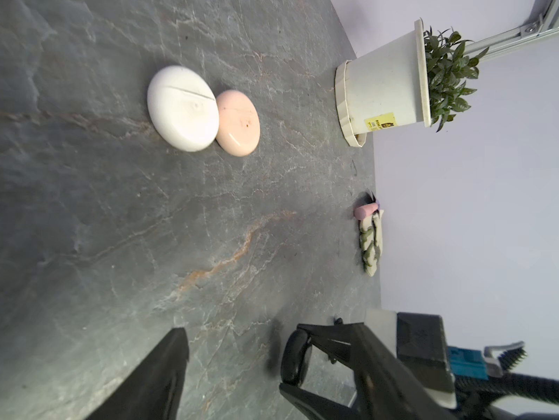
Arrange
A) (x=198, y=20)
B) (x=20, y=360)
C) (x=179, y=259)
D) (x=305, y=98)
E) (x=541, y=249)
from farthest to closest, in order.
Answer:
1. (x=541, y=249)
2. (x=305, y=98)
3. (x=198, y=20)
4. (x=179, y=259)
5. (x=20, y=360)

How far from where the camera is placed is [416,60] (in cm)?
37.8

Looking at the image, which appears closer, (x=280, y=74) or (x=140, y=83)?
(x=140, y=83)

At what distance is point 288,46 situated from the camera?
0.303 meters

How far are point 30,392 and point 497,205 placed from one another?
855mm

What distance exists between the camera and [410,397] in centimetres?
6.5

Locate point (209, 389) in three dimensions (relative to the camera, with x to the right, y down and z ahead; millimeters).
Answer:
(-52, 122, 169)

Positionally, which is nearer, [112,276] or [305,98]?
[112,276]

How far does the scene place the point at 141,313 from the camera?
0.430ft

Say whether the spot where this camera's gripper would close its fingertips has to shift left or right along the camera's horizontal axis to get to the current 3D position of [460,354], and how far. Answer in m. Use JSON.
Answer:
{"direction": "right", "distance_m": 0.125}

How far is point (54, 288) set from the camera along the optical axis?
99mm

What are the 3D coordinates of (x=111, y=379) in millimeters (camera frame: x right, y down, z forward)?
(-87, 82, 117)

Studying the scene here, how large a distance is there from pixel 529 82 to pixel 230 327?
2.857ft

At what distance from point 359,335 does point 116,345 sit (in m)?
0.122

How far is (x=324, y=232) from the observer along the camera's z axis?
368mm

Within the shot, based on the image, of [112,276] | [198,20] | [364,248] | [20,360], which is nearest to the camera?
[20,360]

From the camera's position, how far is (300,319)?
0.946 feet

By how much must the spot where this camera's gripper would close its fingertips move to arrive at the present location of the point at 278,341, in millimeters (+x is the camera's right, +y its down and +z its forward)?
(5, 78, 151)

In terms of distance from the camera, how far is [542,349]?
586 millimetres

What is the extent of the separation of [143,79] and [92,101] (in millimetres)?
36

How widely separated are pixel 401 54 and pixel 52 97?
1.507 feet

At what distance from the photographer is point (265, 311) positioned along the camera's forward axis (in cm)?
23.1

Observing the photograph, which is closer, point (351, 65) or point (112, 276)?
point (112, 276)

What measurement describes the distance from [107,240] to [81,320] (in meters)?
0.036

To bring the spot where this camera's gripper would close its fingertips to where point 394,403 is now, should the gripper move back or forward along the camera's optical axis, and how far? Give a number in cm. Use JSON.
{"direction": "back", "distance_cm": 2.4}

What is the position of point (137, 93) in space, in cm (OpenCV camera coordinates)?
(-8.6, -6.6, 13.6)

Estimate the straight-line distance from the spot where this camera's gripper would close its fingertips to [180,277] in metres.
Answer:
0.084
